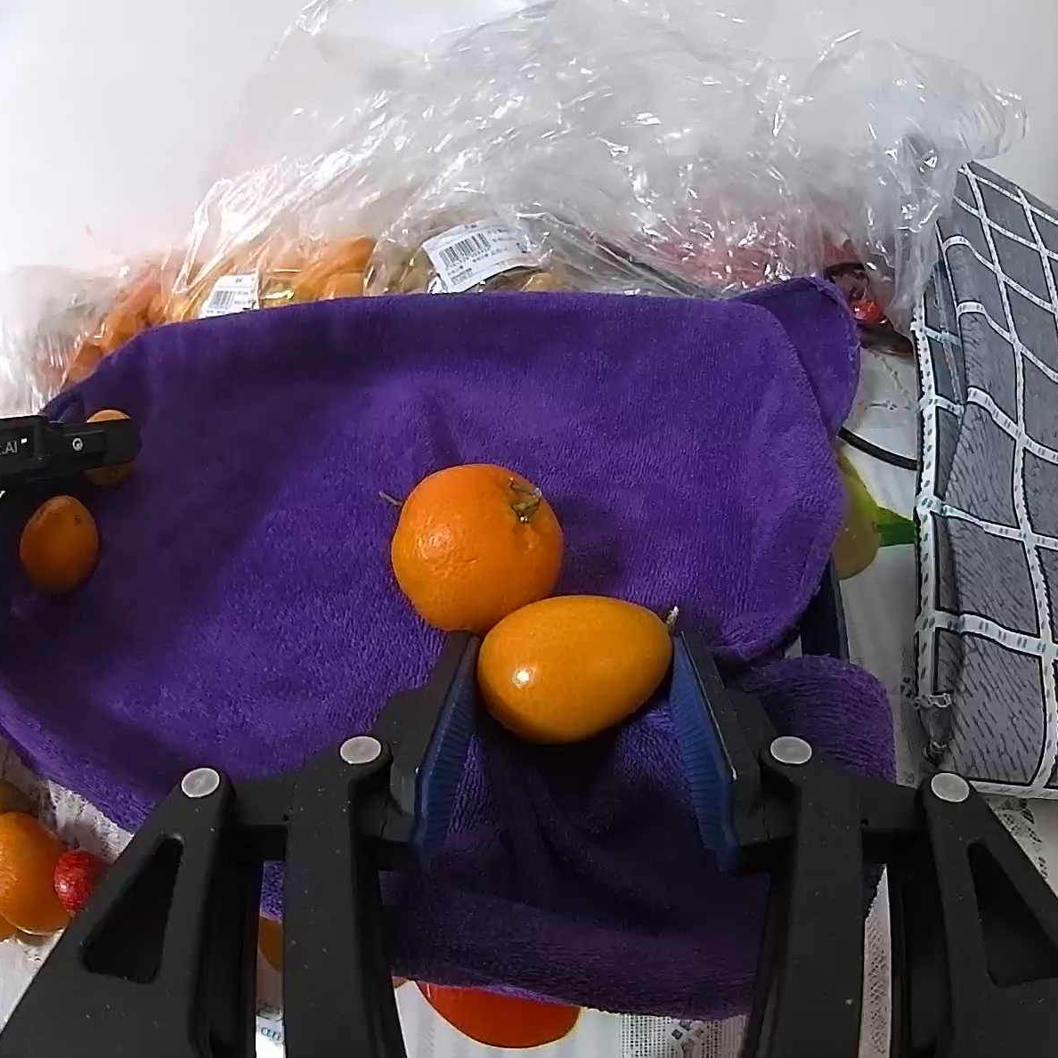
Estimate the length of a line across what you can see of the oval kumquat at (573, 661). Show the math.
True size ≈ 3.1 cm
Edge pixels: (571, 595), (576, 741)
Size in the image = sqrt((576 - 571)^2 + (741 - 595)^2) = 146 px
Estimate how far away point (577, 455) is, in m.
0.185
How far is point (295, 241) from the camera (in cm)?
26.8
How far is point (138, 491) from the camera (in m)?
0.188
